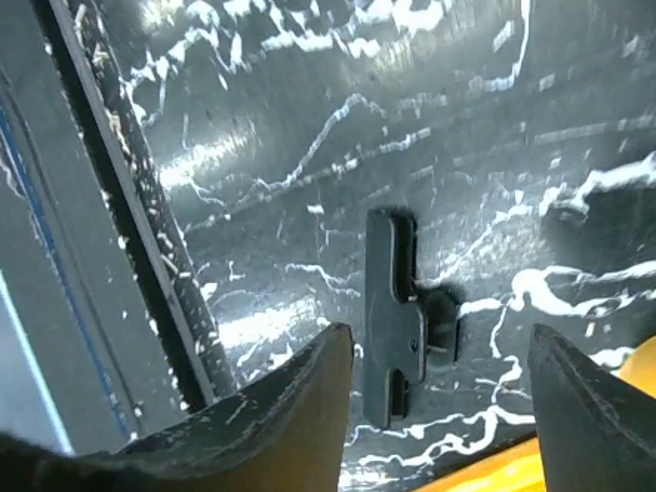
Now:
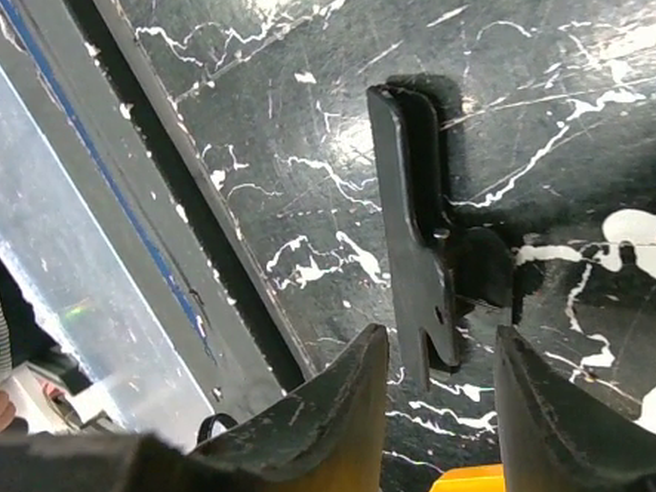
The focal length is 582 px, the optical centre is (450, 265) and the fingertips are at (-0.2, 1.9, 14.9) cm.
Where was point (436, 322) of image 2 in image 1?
[409, 353]
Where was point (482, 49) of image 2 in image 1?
[443, 187]
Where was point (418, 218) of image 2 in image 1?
[398, 287]
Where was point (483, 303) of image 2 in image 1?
[435, 347]
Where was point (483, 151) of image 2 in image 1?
[440, 246]
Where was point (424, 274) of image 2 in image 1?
[401, 323]
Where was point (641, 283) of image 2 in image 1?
[535, 315]
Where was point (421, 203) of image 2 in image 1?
[400, 278]
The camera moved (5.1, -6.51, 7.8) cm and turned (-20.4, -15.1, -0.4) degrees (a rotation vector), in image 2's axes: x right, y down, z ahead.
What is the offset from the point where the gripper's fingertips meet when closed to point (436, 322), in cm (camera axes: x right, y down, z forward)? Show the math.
In image 1: (409, 353)
Lens distortion: small
Without the rotation = (409, 353) rotated by (20.4, 15.1, 0.4) degrees = (566, 142)
Parallax in y = 142 − 322 = -180 px
Pixels from centre = 142 − 265 = -123 px
Depth = (focal length × move down − pixels from centre × move ahead) / parallax = (582 × (-6.51) − (-123) × 7.8) / (-180) = (-3788.82 − (-959.4)) / (-180) = -2829.42 / (-180) = 15.7 cm
Right of the camera = (x − centre x) × depth / focal length = (436 − 450) × 15.7 / 582 = -0.4 cm
Down from the camera = (y − centre y) × depth / focal length = (322 − 265) × 15.7 / 582 = 1.5 cm
Offset = (right, down, depth) − fingertips = (-0.4, 1.5, 15.7) − (-0.2, 1.9, 14.9) = (-0.2, -0.4, 0.8) cm
Between the fingers? maybe
